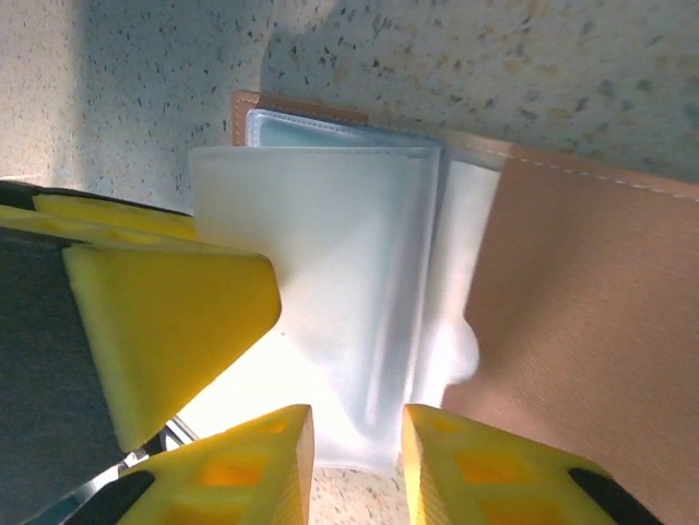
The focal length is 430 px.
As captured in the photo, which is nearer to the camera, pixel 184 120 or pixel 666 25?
pixel 666 25

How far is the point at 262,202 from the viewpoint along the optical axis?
0.342 feet

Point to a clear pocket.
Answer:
(328, 251)

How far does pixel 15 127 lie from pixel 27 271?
412mm

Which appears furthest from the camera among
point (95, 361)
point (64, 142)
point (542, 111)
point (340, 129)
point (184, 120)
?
point (64, 142)

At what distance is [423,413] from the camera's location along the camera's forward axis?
83mm

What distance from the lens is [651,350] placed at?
87mm

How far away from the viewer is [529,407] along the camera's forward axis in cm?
10.6

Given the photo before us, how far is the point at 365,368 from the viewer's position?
12.2cm

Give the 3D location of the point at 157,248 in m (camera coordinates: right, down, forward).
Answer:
(-0.033, -0.003, 0.074)

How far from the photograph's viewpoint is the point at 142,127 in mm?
211

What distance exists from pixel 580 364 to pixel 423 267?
0.042 meters

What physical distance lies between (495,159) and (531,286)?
31 mm

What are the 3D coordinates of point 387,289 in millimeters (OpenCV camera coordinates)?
(9, 6, 111)

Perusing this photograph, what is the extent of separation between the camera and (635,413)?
92 mm

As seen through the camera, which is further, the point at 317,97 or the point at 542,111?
the point at 317,97

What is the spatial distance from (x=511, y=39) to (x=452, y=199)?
0.119 feet

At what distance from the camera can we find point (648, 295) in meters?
0.085
